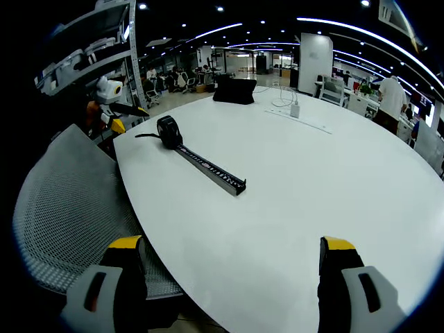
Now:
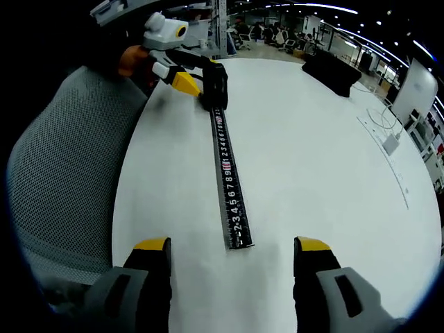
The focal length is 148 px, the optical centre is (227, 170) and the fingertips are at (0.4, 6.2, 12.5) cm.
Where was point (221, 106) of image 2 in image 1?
[179, 143]
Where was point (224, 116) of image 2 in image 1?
[185, 146]
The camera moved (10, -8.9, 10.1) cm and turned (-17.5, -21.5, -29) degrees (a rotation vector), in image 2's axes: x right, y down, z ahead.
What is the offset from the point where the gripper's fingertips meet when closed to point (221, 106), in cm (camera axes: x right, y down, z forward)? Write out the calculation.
Match in image 1: (179, 143)
Lens distortion: small
Without the rotation = (179, 143) rotated by (17.5, 21.5, 29) degrees = (265, 87)
Disparity in x = 265 - 221 = 44 px
Pixels from centre = 265 - 227 = 38 px
Depth = (focal length * move right - pixels from centre * move ahead) / disparity = (148 * 10 - 38 * 10.1) / 44 = (1480 - 383.8) / 44 = 1096.2 / 44 = 24.9 cm
Right of the camera ~ -1.1 cm
Down from the camera ~ -11.7 cm
Offset = (right, down, depth) - fingertips = (-1.1, -11.7, 24.9) - (0.4, 6.2, 12.5) = (-1.5, -17.9, 12.4) cm
Would closing now pinch that exact spot? no
